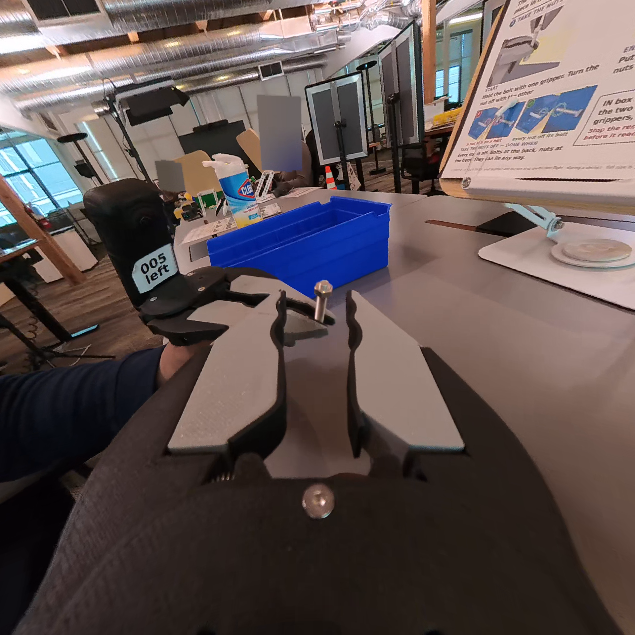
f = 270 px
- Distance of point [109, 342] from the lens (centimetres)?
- Approx. 226.4 centimeters.
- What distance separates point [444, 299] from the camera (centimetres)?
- Approx. 35.1 centimeters.
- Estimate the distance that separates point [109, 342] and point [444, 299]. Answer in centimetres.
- Approx. 273.1 centimeters.
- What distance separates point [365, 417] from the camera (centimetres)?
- Approx. 7.0 centimeters.
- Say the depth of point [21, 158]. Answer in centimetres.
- Approx. 496.9 centimeters.
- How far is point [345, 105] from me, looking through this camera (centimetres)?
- Approx. 117.7 centimeters.
